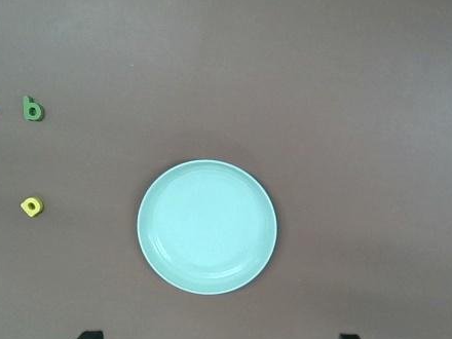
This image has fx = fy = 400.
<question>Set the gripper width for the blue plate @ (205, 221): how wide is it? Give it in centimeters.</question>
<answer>20</answer>
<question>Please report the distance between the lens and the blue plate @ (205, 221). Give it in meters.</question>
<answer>0.58</answer>
